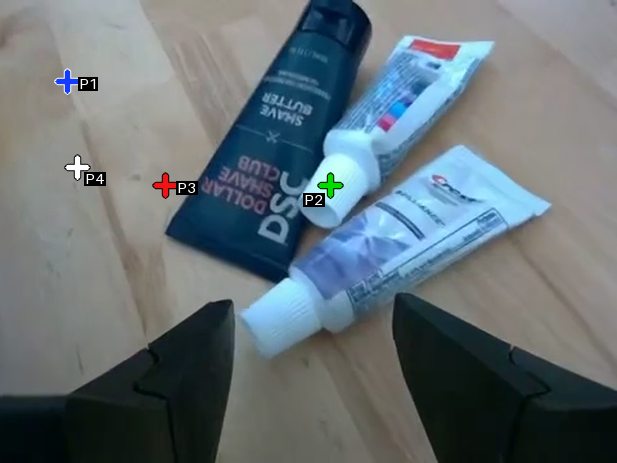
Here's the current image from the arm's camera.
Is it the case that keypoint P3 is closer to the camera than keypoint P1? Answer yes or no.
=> Yes
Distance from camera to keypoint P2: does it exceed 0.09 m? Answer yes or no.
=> Yes
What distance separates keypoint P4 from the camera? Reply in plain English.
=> Approximately 0.161 m.
